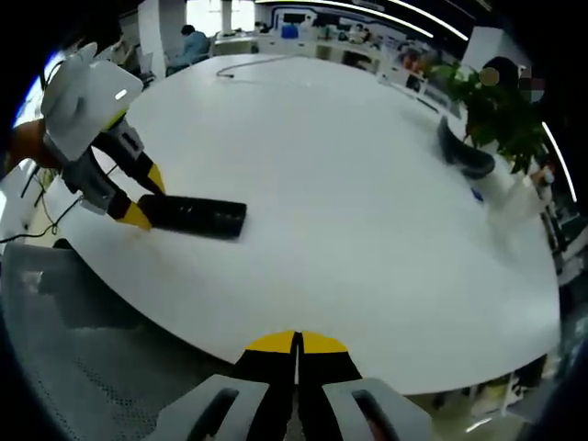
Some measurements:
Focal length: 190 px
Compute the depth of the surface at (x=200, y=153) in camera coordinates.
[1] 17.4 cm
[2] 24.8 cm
[2] 24.8 cm

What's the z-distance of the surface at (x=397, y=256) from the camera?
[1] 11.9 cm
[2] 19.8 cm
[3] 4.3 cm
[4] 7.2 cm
[2] 19.8 cm

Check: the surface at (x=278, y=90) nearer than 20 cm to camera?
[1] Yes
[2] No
[2] No

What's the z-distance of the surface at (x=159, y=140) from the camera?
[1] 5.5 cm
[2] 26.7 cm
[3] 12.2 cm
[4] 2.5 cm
[2] 26.7 cm

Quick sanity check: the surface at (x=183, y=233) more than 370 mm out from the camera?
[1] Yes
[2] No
[2] No

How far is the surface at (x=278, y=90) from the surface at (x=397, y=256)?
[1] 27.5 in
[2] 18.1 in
[2] 18.1 in

